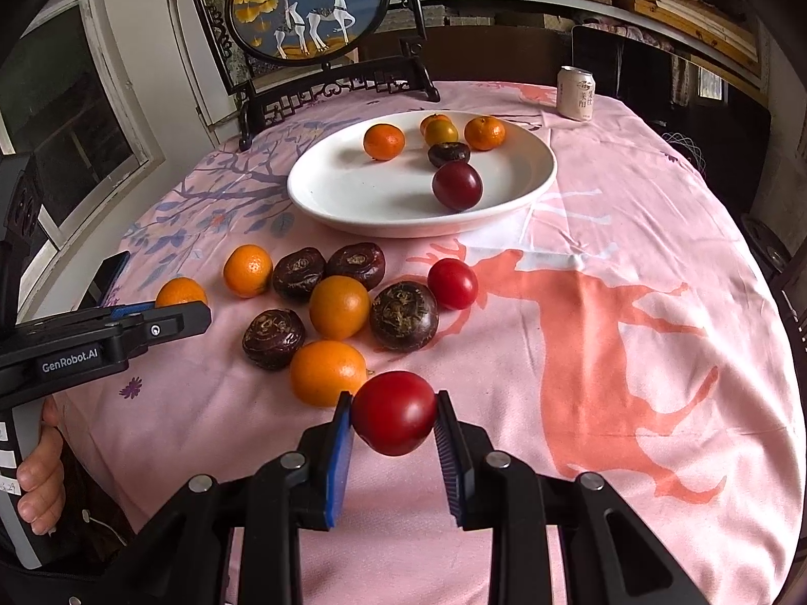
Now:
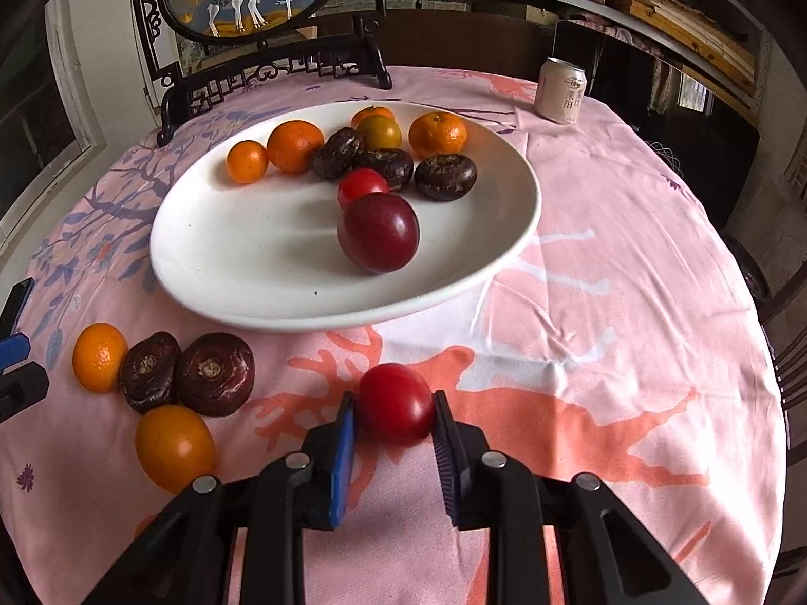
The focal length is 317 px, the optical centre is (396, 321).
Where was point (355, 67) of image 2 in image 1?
[406, 83]
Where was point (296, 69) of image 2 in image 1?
[357, 86]
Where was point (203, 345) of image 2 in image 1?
[348, 249]
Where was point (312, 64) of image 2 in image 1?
[370, 82]
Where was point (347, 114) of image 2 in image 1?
[415, 120]
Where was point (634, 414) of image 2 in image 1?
[634, 283]
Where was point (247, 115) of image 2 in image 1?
[324, 124]
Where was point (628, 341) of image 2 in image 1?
[628, 251]
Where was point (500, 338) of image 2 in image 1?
[539, 245]
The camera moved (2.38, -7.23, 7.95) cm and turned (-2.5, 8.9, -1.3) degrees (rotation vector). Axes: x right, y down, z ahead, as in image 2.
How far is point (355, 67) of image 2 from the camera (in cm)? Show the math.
In image 1: (406, 83)
Lens distortion: too large to triangulate
Depth by eye ≈ 40.1 cm
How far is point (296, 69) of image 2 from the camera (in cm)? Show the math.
In image 1: (357, 86)
Lens distortion: too large to triangulate
Depth by eye ≈ 37.9 cm
